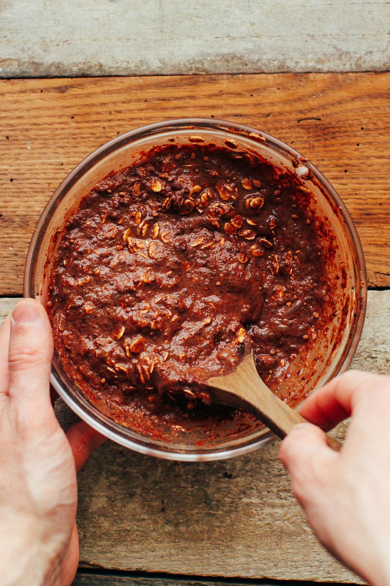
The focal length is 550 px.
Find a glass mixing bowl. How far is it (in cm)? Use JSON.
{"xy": [300, 369], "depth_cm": 38.7}
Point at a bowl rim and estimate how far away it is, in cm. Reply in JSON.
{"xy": [194, 127], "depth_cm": 37.8}
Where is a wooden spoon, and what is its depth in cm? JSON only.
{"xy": [256, 399], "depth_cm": 33.1}
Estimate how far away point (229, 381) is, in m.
0.345
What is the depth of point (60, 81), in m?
0.423
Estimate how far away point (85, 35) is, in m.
0.423
